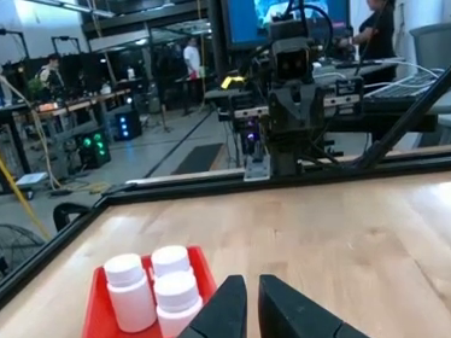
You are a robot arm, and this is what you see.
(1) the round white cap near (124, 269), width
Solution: about 1.3 inches
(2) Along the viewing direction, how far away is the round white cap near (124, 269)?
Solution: about 14.3 inches
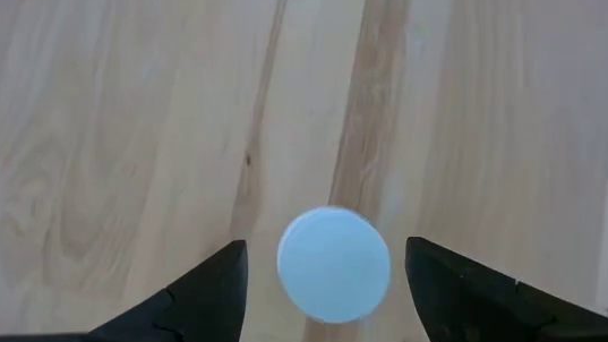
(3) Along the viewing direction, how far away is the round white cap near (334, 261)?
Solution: about 4.7 inches
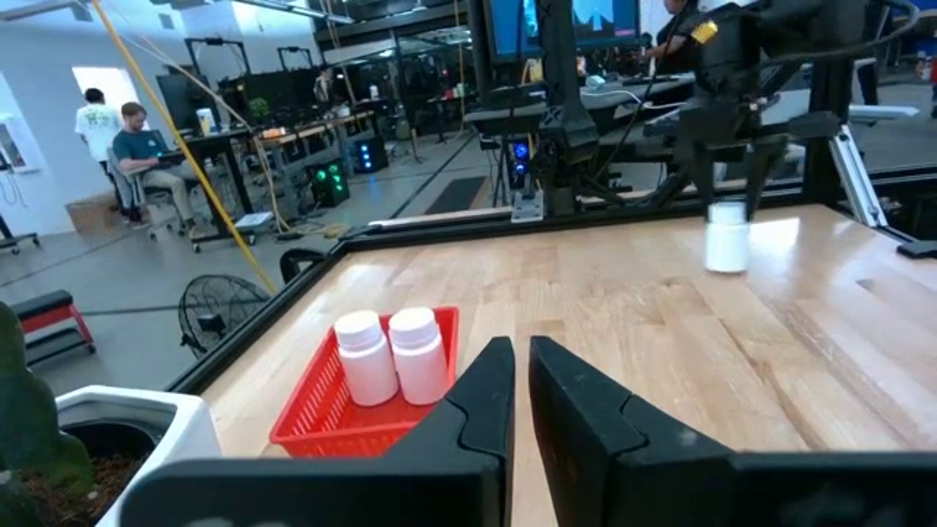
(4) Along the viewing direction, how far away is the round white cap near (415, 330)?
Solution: about 14.1 inches
